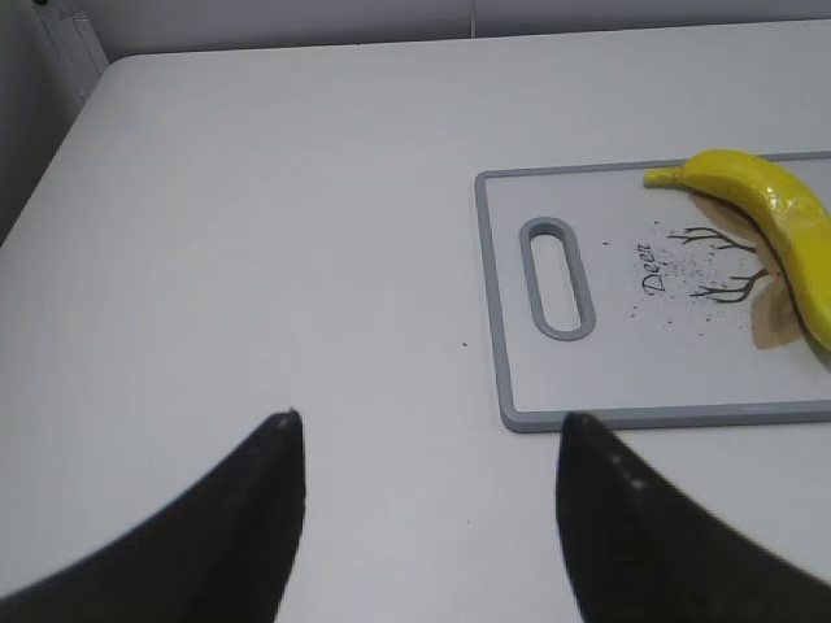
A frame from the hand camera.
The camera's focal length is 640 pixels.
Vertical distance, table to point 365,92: 0.000 m
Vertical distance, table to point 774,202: 0.033 m
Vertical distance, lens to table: 0.343 m
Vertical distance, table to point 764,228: 0.015 m
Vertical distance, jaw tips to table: 0.230 m
